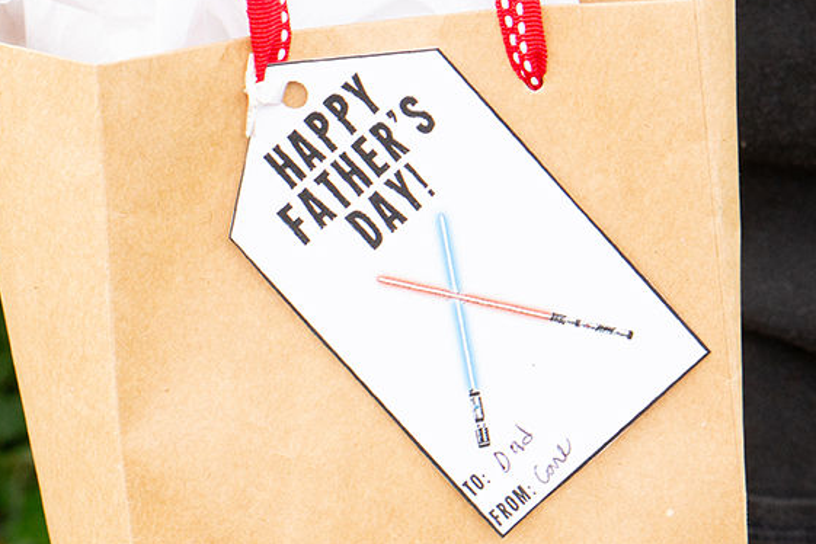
The span of the gift tag near (451, 274) from edge to edge is 70 mm.
The gift tag near (451, 274) sits 437 mm from the camera.
Judging from the image, the gift tag near (451, 274) is about 127 mm long.
